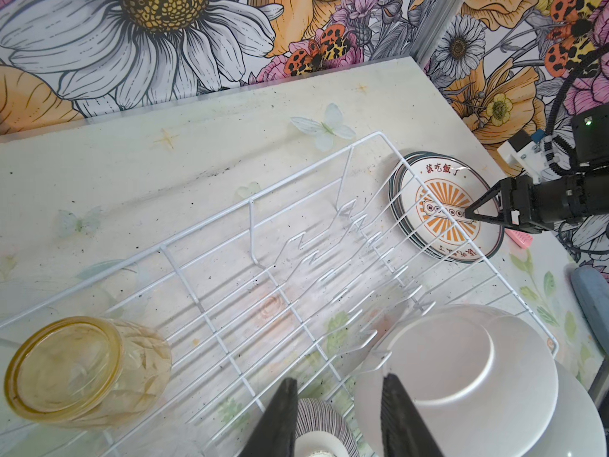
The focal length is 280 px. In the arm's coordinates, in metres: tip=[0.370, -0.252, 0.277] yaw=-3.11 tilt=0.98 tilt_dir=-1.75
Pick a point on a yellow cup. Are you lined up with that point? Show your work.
Yellow cup: pixel (82, 369)
Spot straight below the gripper: (271, 393)
Error right in the picture ≈ -0.137 m
Error up in the picture ≈ 0.015 m
Picture right, in the arm's axes = (cos(yaw), sin(yaw)) = (cos(-3.11), sin(-3.11)) = (-1.000, -0.032)
Picture up, in the arm's axes = (-sin(yaw), cos(yaw)) = (0.032, -1.000)
Move = error right × picture right + error up × picture up = -0.137 × (-1.000, -0.032) + 0.015 × (0.032, -1.000) = (0.137, -0.011) m
Goal = tip + move = (0.370, -0.252) + (0.137, -0.011) = (0.507, -0.263) m
Length of the move = √(0.137² + (-0.011)²) = 0.137 m
Lined up (within 0.02 m)? 0.137 ≥ 0.02, so no
